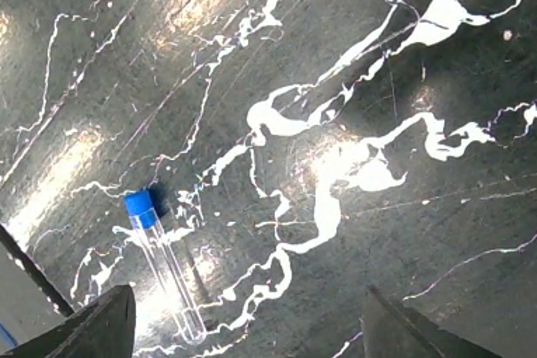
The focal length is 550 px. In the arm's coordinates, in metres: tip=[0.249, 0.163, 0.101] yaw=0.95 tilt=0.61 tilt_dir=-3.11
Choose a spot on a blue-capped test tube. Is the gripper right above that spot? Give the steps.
Blue-capped test tube: pixel (140, 209)
Where the gripper would land: (339, 191)
Gap right in the image ≈ -0.095 m
Gap up in the image ≈ -0.019 m
Image right, in the arm's axes = (cos(yaw), sin(yaw)) = (cos(0.95), sin(0.95)) = (0.582, 0.813)
Image up, in the arm's axes = (-sin(yaw), cos(yaw)) = (-0.813, 0.582)
Move = gap right * image right + gap up * image up = -0.095 * (0.582, 0.813) + (-0.019) * (-0.813, 0.582) = (-0.040, -0.088) m
New position = tip + move = (0.249, 0.163) + (-0.040, -0.088) = (0.209, 0.075) m
Distance to move = sqrt((-0.040)^2 + (-0.088)^2) = 0.097 m
Lined up (within 0.02 m)? 0.097 >= 0.02, so no
